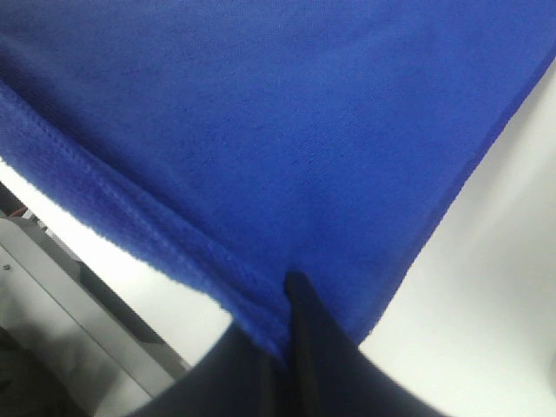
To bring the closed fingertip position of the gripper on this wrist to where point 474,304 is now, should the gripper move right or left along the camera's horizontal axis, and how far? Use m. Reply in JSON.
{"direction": "right", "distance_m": 0.153}

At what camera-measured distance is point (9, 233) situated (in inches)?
26.00

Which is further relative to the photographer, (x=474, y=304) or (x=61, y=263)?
(x=61, y=263)

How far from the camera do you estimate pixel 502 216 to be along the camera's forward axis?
0.338m

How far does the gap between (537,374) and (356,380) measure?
0.340m

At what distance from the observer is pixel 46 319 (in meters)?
0.613

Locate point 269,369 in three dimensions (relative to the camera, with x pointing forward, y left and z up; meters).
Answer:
(0.074, 0.001, -0.030)

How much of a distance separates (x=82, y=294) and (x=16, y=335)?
111 millimetres

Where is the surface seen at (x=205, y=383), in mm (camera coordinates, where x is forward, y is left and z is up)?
(69, 11, -30)

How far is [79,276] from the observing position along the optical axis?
2.072ft

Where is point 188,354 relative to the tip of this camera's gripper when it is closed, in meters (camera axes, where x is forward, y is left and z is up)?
(0.263, 0.078, -0.110)

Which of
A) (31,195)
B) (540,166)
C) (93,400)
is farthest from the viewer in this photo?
(93,400)

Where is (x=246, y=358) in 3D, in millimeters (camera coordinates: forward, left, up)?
(77, 6, -29)

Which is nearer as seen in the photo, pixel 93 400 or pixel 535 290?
pixel 535 290

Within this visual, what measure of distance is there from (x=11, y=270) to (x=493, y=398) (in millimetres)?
618

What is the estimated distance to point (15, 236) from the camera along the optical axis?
65.8 centimetres

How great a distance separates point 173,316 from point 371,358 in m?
0.173

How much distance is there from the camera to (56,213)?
0.406 metres

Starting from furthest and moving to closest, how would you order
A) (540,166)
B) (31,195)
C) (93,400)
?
(93,400), (31,195), (540,166)

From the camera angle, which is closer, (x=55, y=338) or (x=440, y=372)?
(x=440, y=372)

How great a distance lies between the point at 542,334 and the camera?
33.3 cm

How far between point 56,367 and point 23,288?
0.392ft

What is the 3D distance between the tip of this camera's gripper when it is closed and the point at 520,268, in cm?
28.5

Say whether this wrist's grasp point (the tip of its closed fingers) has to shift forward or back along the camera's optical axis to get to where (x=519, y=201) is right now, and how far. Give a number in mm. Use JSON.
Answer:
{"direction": "forward", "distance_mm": 216}

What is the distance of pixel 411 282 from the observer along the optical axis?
351 mm

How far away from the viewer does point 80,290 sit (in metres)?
0.618

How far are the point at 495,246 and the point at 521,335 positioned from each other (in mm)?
70
